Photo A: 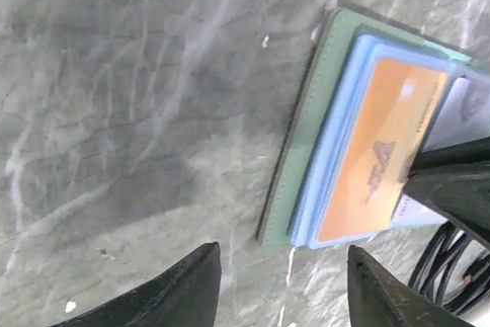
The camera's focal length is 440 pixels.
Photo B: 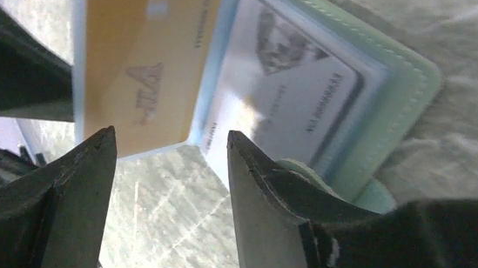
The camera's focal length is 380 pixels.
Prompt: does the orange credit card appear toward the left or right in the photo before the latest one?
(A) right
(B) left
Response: A

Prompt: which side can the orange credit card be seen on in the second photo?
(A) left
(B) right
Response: A

